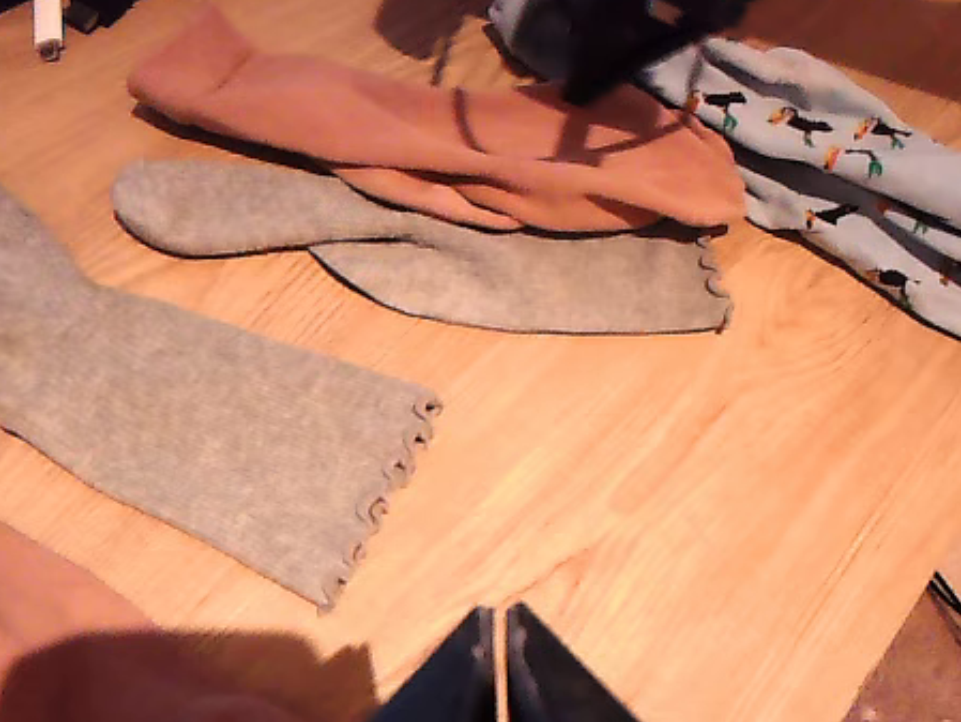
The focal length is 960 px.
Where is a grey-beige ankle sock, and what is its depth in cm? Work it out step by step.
Location: (474, 264)
Edge pixels: (114, 202), (728, 309)
Size in pixels = √((728 − 114)² + (309 − 202)²) = 623 px
Real size ≈ 24.0 cm
Depth = focal length × real size ÷ size in pixels = 960 × 24.0 ÷ 623 = 37.0 cm
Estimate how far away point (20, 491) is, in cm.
32.0
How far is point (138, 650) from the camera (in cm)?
29.6
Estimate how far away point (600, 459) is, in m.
0.355
